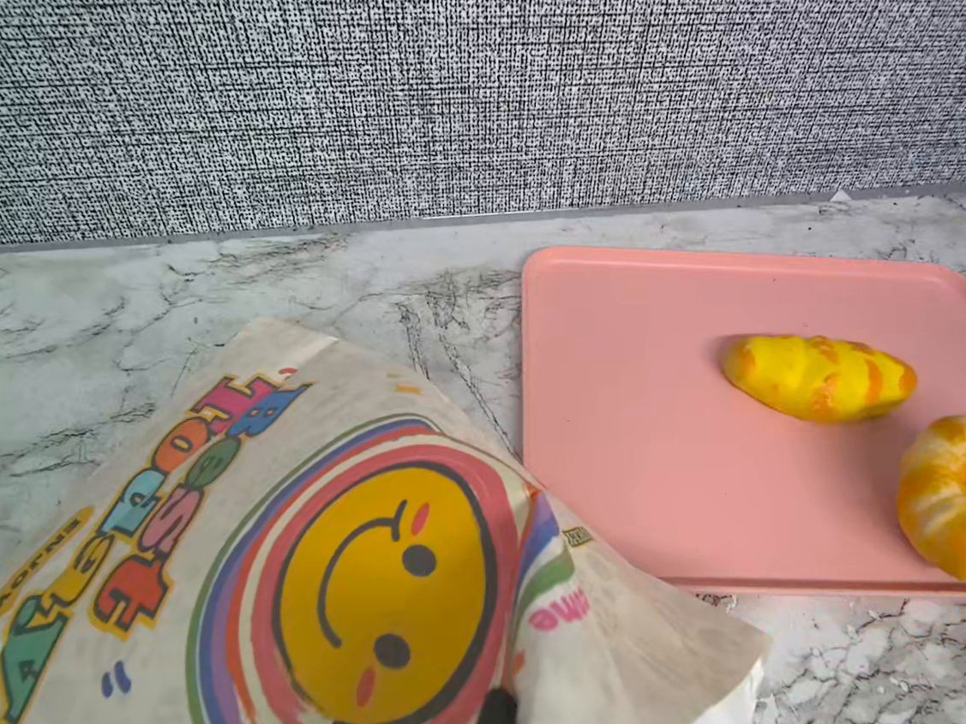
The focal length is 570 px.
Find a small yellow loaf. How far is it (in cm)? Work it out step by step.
Location: (820, 379)
Endpoints: (819, 421), (820, 336)
Apparent size = √((820 − 819)² + (421 − 336)²) = 85 px
Physical size ≈ 5.4 cm
Distance from the camera = focal length × physical size ÷ apparent size = 570 × 5.4 ÷ 85 = 36.2 cm
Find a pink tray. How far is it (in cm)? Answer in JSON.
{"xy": [740, 498], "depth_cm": 36.7}
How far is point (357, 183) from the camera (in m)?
0.496
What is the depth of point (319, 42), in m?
0.416
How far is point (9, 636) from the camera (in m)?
0.178
